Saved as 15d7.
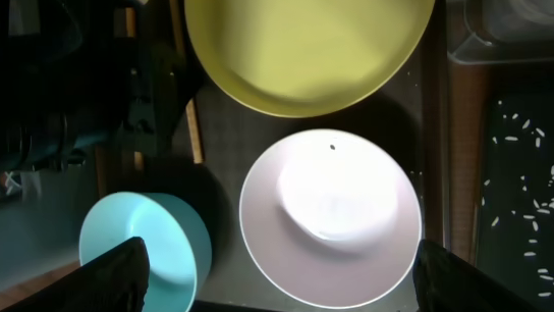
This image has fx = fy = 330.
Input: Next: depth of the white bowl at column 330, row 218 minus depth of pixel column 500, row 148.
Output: 0.041 m
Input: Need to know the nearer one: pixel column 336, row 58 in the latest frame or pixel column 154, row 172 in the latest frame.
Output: pixel column 336, row 58 in the latest frame
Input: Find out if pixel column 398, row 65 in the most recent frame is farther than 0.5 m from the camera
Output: no
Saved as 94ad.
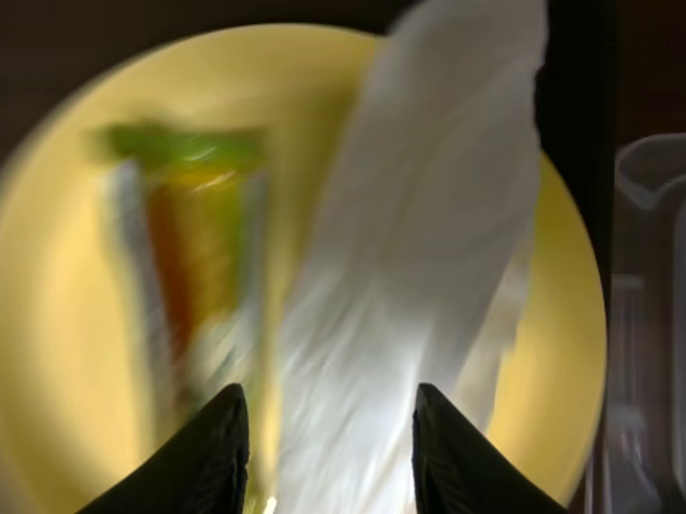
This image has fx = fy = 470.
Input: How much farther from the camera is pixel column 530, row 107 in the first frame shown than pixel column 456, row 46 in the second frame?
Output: 0.076 m
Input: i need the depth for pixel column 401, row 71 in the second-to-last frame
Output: 0.234 m
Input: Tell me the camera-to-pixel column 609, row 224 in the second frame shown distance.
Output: 0.154 m
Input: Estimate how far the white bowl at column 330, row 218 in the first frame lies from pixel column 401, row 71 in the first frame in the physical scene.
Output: 0.122 m
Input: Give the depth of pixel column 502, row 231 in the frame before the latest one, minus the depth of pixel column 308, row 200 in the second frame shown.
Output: 0.081 m
